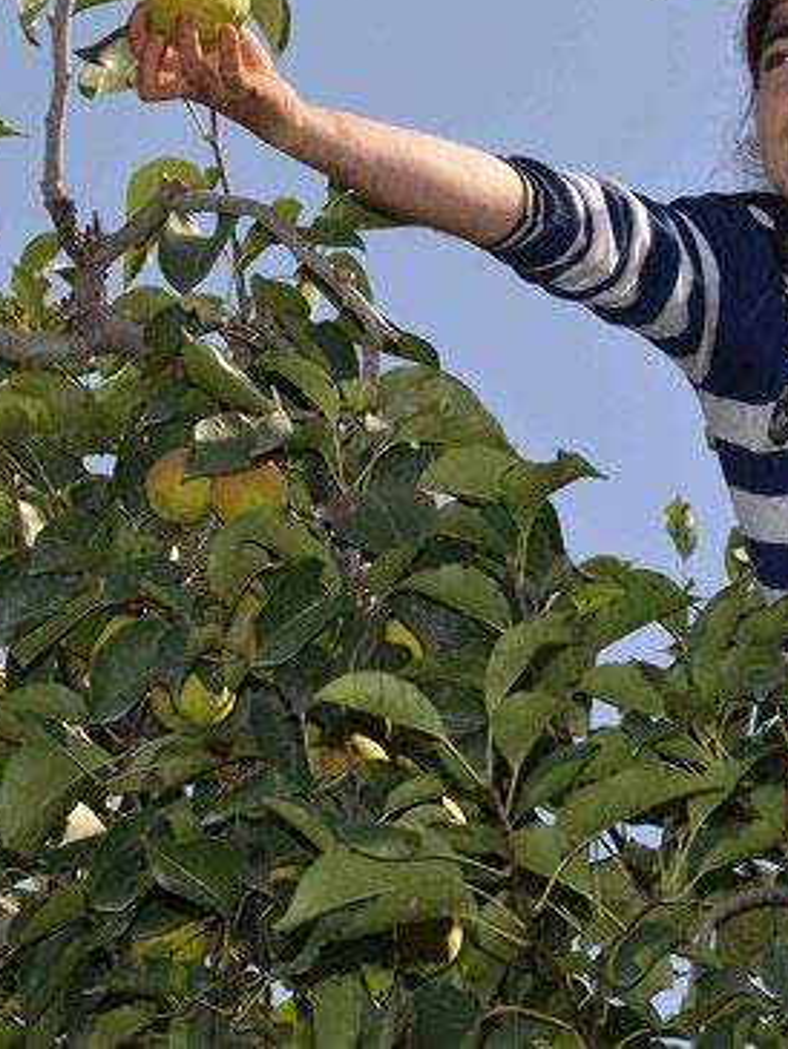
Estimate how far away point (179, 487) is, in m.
2.961
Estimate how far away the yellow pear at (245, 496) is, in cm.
295.9
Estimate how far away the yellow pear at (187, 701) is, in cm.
296.9
